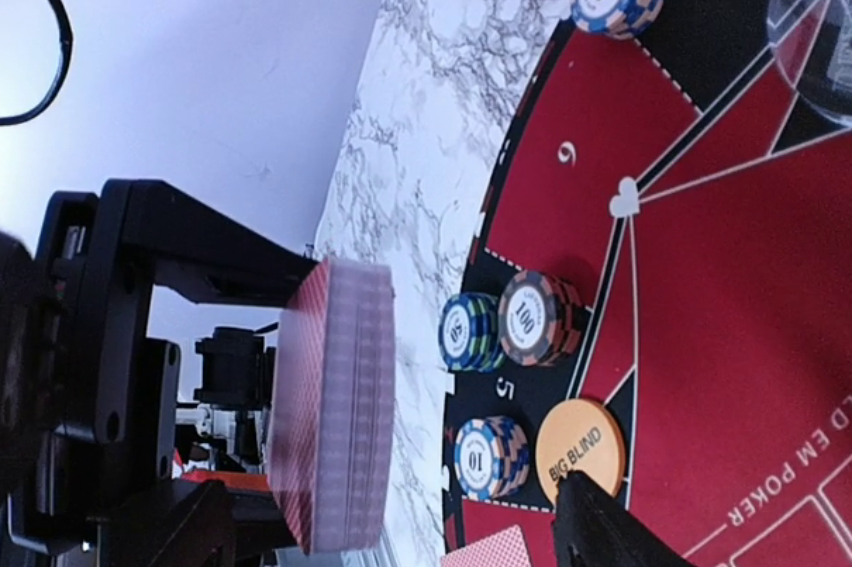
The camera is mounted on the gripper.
Compared with the jaws, the orange disc at column 580, row 438 is off to the right.
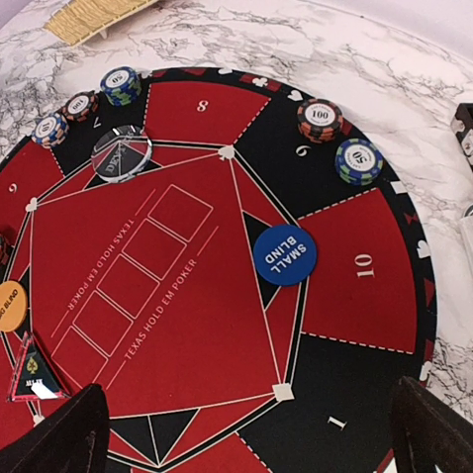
Compared with the jaws, the round blue small-blind disc at column 285, row 250 is off to the right.
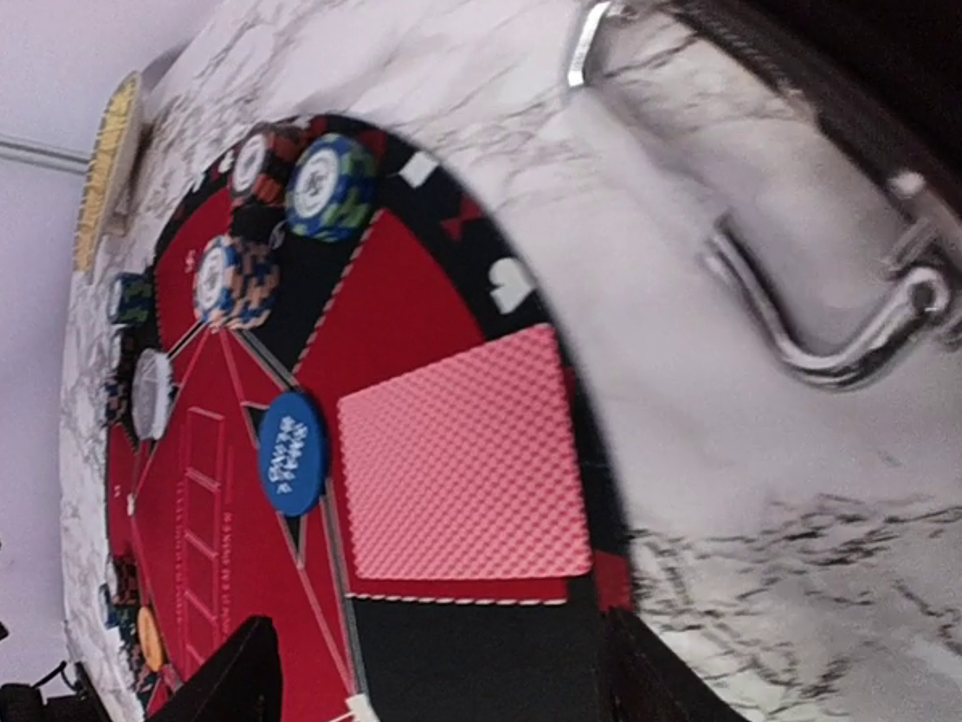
Compared with the jaws, the blue disc at column 294, row 445 is off to the left.
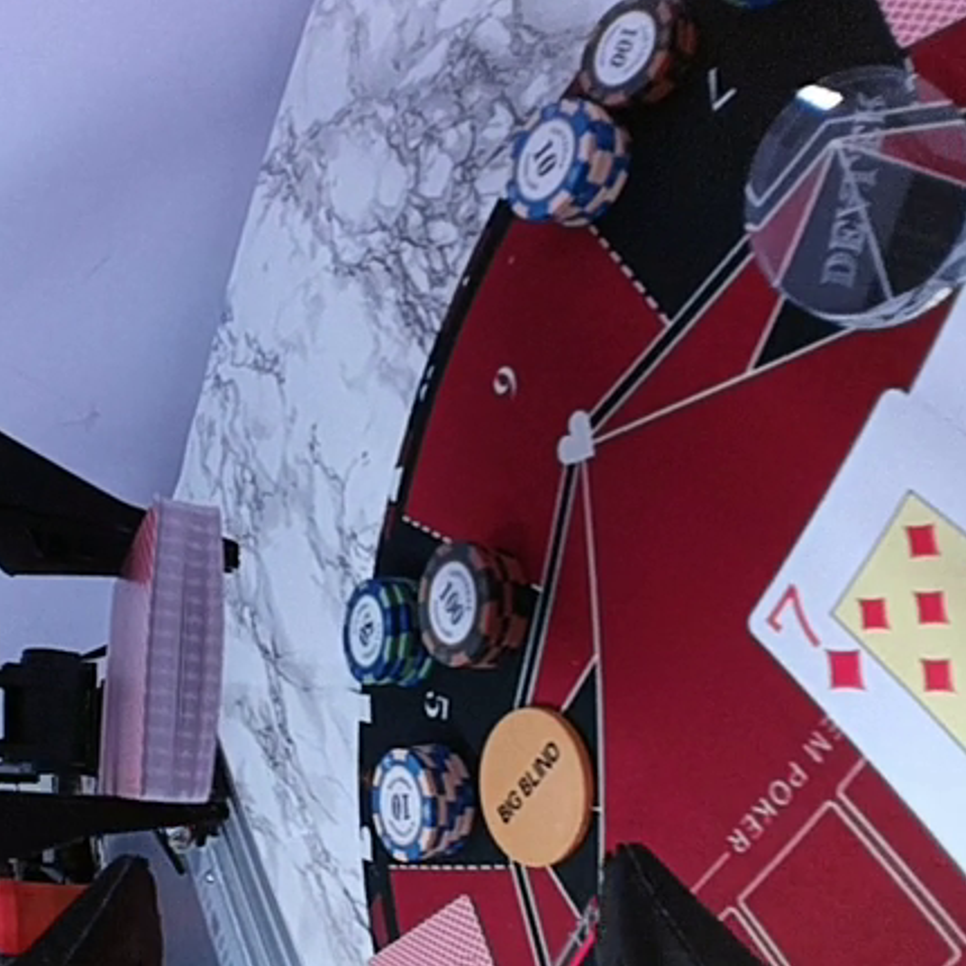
Compared with the jaws, the card deck at column 937, row 607 is off to the right.
